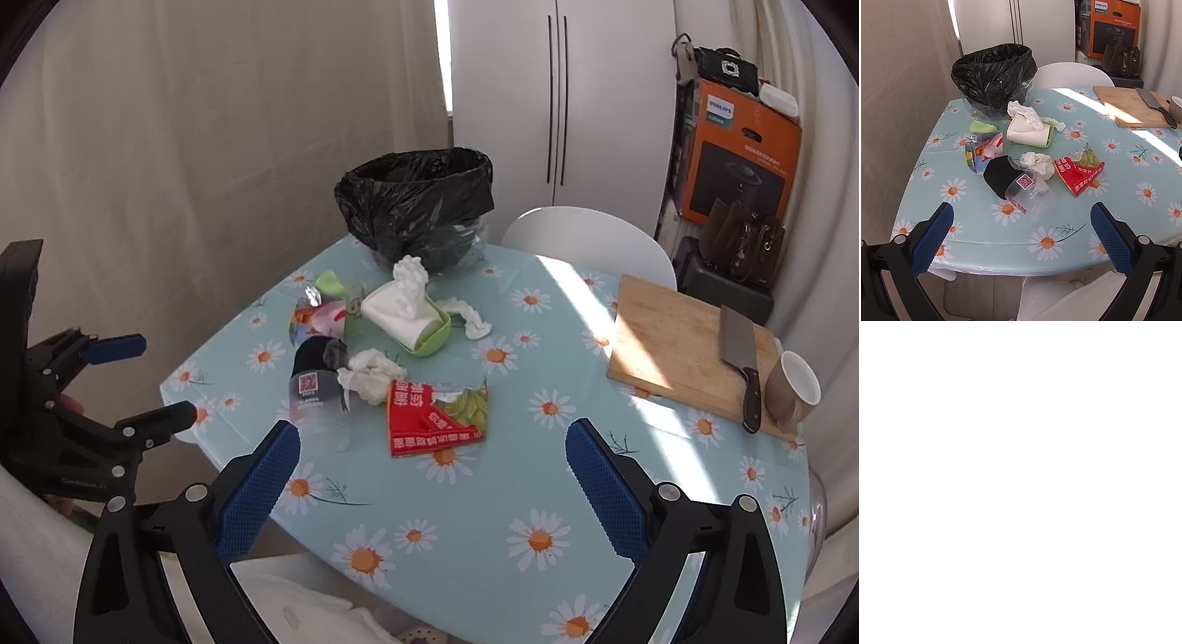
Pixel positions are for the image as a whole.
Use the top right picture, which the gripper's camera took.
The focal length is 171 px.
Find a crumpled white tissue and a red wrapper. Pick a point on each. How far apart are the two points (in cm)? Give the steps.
Crumpled white tissue: pixel (1038, 164), depth ≈ 34.0 cm
Red wrapper: pixel (1077, 175), depth ≈ 33.3 cm
Difference in the image plane ≈ 8.3 cm
Depth difference = 34.0 - 33.3 = 0.7 cm
Total distance = √(difference in the image plane² + depth difference²) = √(8.3² + 0.7²) = 8.3 cm
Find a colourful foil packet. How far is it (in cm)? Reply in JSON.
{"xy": [981, 150], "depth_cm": 33.3}
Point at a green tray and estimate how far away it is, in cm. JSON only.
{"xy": [1050, 138], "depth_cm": 40.0}
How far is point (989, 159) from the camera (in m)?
0.351
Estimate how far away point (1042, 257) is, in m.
0.243
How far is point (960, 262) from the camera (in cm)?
24.3
